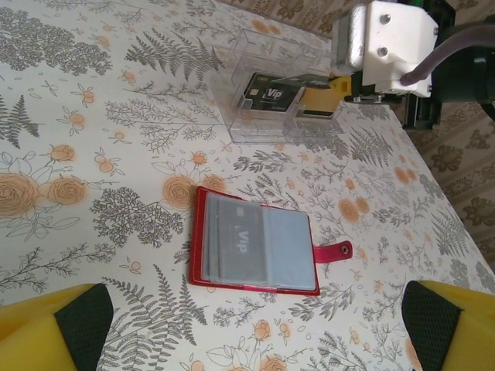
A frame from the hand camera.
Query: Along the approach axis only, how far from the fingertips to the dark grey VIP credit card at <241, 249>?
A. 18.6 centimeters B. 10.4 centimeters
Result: A
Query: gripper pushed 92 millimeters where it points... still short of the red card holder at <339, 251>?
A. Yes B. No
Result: A
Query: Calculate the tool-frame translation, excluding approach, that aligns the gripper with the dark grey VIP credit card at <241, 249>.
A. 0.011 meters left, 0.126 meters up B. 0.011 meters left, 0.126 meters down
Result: B
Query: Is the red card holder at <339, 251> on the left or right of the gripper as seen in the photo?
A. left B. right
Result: B
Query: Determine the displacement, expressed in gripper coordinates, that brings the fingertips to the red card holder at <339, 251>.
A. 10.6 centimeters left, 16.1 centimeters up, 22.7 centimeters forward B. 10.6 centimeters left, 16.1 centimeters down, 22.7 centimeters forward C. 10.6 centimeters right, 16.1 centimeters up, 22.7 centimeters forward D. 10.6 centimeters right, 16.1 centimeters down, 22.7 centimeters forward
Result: D
